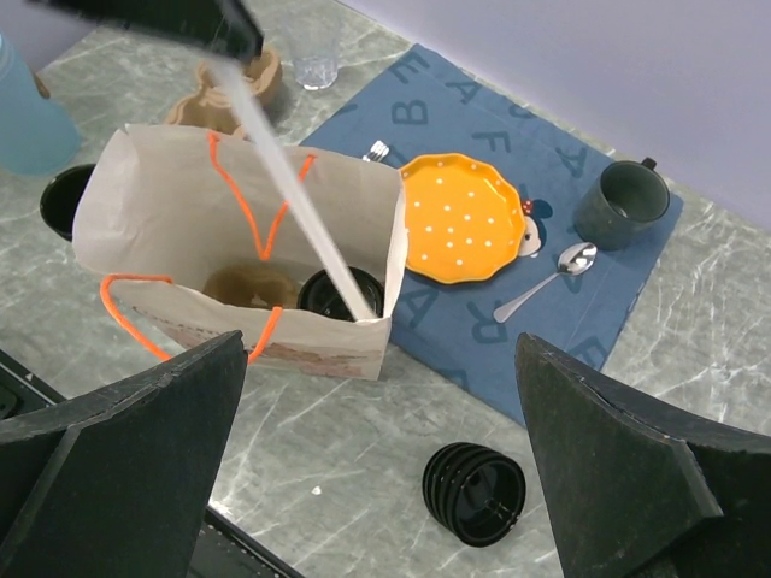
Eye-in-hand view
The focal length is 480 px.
Euclidean distance to the white paper bag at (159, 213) from fingertips (millimeters):
319
